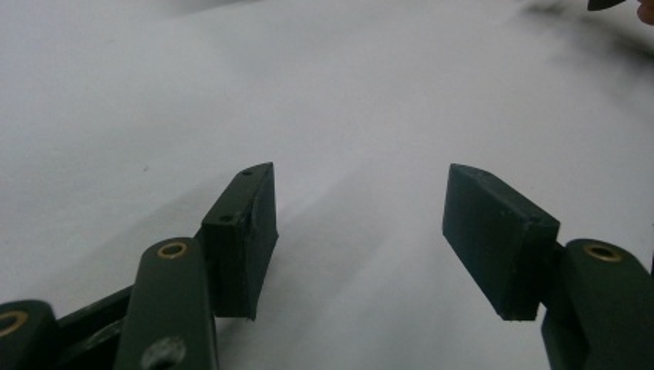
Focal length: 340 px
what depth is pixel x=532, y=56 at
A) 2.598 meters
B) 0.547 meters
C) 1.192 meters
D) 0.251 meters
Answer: D
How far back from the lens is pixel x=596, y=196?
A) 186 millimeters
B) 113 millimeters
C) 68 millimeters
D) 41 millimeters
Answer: A
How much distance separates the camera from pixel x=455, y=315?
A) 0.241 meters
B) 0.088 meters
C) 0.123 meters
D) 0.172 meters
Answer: C
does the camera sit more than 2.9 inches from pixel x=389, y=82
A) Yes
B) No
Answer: A
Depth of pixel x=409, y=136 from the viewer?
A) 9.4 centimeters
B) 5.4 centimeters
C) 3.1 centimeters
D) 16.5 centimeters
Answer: D
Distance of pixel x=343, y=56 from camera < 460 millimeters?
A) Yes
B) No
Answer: A
